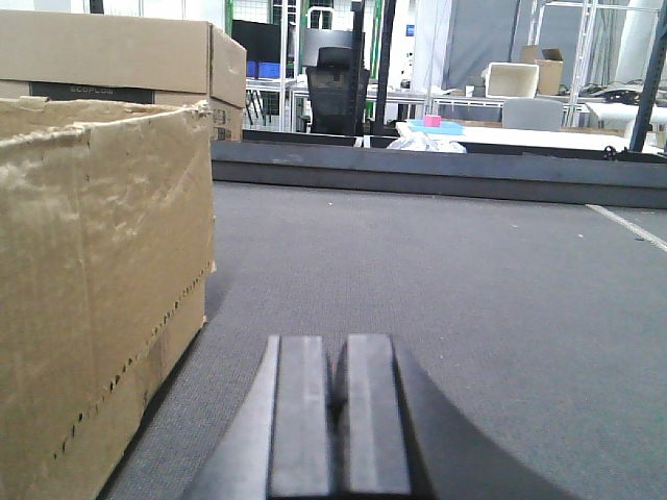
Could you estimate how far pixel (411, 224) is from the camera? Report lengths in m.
0.811 m
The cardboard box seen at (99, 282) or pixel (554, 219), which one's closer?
the cardboard box seen at (99, 282)
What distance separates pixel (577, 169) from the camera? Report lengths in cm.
101.2 cm
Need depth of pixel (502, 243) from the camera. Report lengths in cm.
73.6 cm
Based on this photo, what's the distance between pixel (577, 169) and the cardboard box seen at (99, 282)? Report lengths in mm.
972 mm
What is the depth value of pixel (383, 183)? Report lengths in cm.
106.2 cm
